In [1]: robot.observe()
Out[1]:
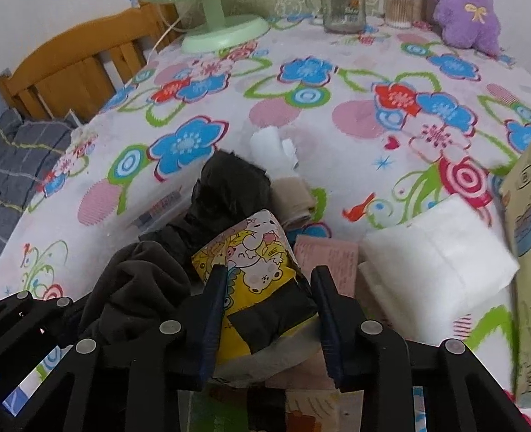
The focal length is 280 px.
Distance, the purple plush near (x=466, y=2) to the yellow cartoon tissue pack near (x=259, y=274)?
52.2 cm

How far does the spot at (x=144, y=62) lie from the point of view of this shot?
63.3 cm

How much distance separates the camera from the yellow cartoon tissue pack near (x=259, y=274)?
11.2 cm

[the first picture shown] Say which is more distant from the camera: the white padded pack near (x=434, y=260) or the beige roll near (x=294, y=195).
the beige roll

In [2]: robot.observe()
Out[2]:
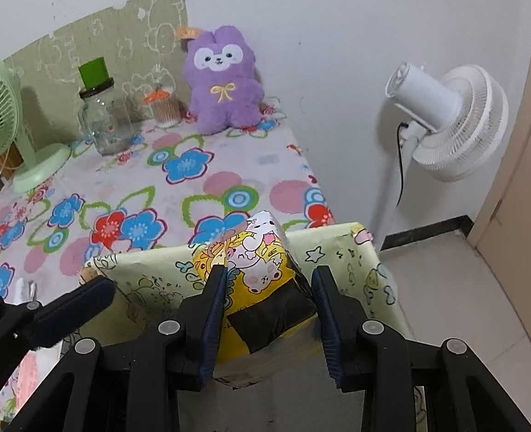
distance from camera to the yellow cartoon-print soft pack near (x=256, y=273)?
11.3 cm

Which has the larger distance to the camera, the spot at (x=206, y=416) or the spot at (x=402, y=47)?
the spot at (x=402, y=47)

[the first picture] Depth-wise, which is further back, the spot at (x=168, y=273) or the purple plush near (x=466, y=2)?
the purple plush near (x=466, y=2)

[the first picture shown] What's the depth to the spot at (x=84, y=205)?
24.5 cm

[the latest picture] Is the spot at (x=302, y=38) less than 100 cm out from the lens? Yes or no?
yes

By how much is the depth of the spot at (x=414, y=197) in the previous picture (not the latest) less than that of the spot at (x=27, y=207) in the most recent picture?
21.5 cm

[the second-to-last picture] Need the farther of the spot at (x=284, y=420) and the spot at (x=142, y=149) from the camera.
the spot at (x=142, y=149)

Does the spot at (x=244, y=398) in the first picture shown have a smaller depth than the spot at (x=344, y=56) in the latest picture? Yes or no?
yes

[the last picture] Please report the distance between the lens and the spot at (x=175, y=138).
49.1 cm

